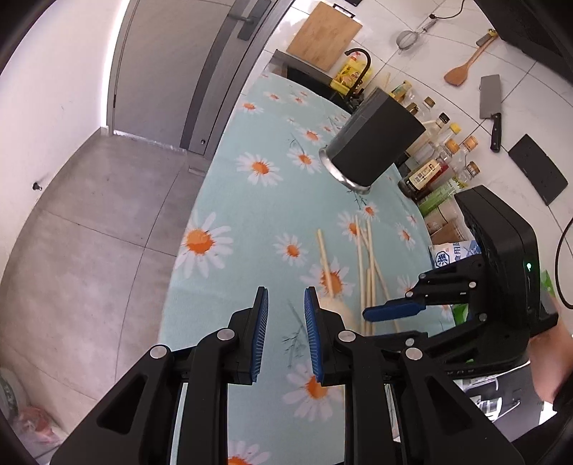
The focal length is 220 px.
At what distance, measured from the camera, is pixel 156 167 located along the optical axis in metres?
1.223

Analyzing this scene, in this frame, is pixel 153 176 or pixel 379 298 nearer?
pixel 379 298

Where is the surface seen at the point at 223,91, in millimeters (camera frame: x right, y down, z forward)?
(-375, -862, 1043)

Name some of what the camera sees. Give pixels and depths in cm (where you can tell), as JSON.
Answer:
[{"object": "cleaver", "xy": [491, 104]}, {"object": "partly hidden spoon bowl", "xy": [338, 309]}, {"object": "dark cylindrical utensil holder", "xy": [372, 142], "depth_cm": 29.6}, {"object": "chopsticks", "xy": [360, 271], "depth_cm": 25.3}, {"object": "salt bag", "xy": [451, 254], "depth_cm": 36.1}]

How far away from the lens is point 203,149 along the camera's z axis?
1383mm

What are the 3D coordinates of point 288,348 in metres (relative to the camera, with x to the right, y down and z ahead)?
(0.000, 0.087, 0.162)

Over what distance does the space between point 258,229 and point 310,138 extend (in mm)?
267

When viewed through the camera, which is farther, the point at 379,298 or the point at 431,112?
the point at 431,112

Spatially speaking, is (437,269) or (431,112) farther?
(431,112)

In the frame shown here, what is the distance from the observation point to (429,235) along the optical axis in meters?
0.452

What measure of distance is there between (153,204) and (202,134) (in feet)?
1.866

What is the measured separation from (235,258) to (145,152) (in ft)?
5.069

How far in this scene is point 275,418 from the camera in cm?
12.4

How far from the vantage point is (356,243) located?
0.280 metres

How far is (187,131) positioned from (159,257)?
861 mm

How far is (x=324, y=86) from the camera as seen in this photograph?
0.944 m

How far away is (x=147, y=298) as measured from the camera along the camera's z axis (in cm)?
84.6

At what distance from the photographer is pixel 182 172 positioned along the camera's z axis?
1.314 m
